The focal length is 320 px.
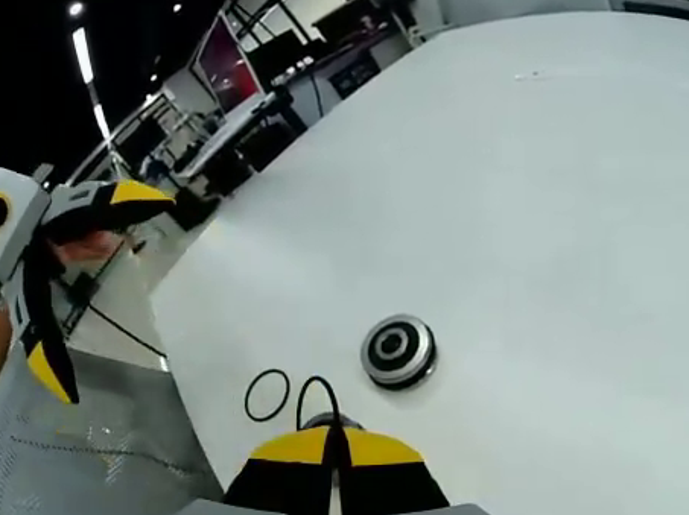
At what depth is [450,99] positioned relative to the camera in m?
0.398

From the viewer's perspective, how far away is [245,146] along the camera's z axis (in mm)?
2334

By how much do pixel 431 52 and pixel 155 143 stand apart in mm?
2766

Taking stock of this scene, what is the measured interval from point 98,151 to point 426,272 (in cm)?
469.1

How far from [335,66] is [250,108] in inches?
51.20

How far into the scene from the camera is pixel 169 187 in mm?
2829

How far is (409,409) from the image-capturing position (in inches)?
6.28

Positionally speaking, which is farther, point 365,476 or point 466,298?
point 466,298

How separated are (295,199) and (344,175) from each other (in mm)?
76

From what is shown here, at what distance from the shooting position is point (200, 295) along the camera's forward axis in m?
0.397

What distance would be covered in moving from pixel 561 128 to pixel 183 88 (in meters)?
4.696

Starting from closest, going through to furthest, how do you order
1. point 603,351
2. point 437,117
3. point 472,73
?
point 603,351, point 437,117, point 472,73

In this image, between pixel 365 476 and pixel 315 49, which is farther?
pixel 315 49

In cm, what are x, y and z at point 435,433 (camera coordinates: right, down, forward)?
(4.7, 9.0, 14.3)

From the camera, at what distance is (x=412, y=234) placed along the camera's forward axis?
0.835 feet

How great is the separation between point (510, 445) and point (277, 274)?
26.3 centimetres

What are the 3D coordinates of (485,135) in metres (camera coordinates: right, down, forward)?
(0.147, -0.127, 0.294)

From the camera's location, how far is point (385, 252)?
0.258 meters

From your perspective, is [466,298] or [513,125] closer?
[466,298]

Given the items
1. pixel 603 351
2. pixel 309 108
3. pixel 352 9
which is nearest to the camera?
pixel 603 351

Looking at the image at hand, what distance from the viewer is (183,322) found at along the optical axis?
372 mm

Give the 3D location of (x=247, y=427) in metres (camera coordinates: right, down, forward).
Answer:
(-0.072, 0.126, 0.207)

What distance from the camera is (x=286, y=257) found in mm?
336
